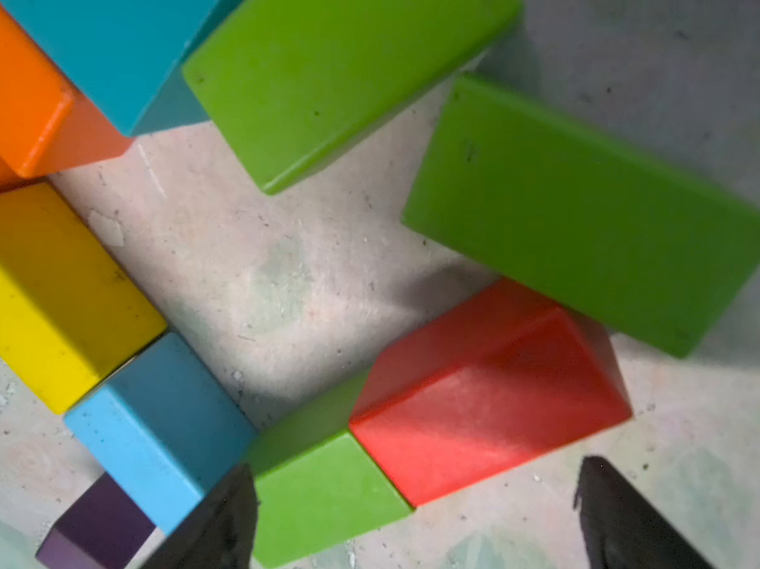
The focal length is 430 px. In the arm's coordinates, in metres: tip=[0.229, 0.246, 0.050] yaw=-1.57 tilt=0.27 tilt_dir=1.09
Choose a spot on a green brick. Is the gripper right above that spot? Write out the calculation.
Green brick: pixel (614, 232)
Spot straight below the gripper: (417, 436)
Offset right in the picture ≈ 0.035 m
Offset up in the picture ≈ 0.053 m
Picture right, in the arm's axes = (cos(yaw), sin(yaw)) = (cos(-1.57), sin(-1.57)) = (0.001, -1.000)
Picture up, in the arm's axes = (-sin(yaw), cos(yaw)) = (1.000, 0.001)
Move = offset right · picture right + offset up · picture up = 0.035 · (0.001, -1.000) + 0.053 · (1.000, 0.001) = (0.053, -0.035) m
New position = tip + move = (0.229, 0.246) + (0.053, -0.035) = (0.282, 0.211) m
Distance to move = √(0.053² + (-0.035)²) = 0.064 m
Lined up (within 0.02 m)? 0.064 ≥ 0.02, so no
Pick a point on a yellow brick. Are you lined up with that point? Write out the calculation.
Yellow brick: pixel (12, 259)
Spot straight below the gripper: (417, 436)
Offset right in the picture ≈ -0.118 m
Offset up in the picture ≈ 0.030 m
Picture right, in the arm's axes = (cos(yaw), sin(yaw)) = (cos(-1.57), sin(-1.57)) = (0.001, -1.000)
Picture up, in the arm's axes = (-sin(yaw), cos(yaw)) = (1.000, 0.001)
Move = offset right · picture right + offset up · picture up = -0.118 · (0.001, -1.000) + 0.030 · (1.000, 0.001) = (0.030, 0.118) m
New position = tip + move = (0.229, 0.246) + (0.030, 0.118) = (0.259, 0.364) m
Distance to move = √(0.030² + 0.118²) = 0.122 m
Lined up (within 0.02 m)? 0.122 ≥ 0.02, so no
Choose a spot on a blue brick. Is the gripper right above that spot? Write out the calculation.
Blue brick: pixel (161, 424)
Spot straight below the gripper: (417, 436)
Offset right in the picture ≈ -0.081 m
Offset up in the picture ≈ -0.018 m, after correcting for the viewing angle (in raw pixels, the point is above the landing spot)
Picture right, in the arm's axes = (cos(yaw), sin(yaw)) = (cos(-1.57), sin(-1.57)) = (0.001, -1.000)
Picture up, in the arm's axes = (-sin(yaw), cos(yaw)) = (1.000, 0.001)
Move = offset right · picture right + offset up · picture up = -0.081 · (0.001, -1.000) + (-0.018) · (1.000, 0.001) = (-0.018, 0.081) m
New position = tip + move = (0.229, 0.246) + (-0.018, 0.081) = (0.211, 0.327) m
Distance to move = √((-0.018)² + 0.081²) = 0.083 m
Lined up (within 0.02 m)? 0.083 ≥ 0.02, so no
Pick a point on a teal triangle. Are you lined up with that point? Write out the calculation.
Teal triangle: pixel (118, 35)
Spot straight below the gripper: (417, 436)
Offset right in the picture ≈ -0.062 m
Offset up in the picture ≈ 0.084 m
Picture right, in the arm's axes = (cos(yaw), sin(yaw)) = (cos(-1.57), sin(-1.57)) = (0.001, -1.000)
Picture up, in the arm's axes = (-sin(yaw), cos(yaw)) = (1.000, 0.001)
Move = offset right · picture right + offset up · picture up = -0.062 · (0.001, -1.000) + 0.084 · (1.000, 0.001) = (0.084, 0.062) m
New position = tip + move = (0.229, 0.246) + (0.084, 0.062) = (0.313, 0.308) m
Distance to move = √(0.084² + 0.062²) = 0.104 m
Lined up (within 0.02 m)? 0.104 ≥ 0.02, so no
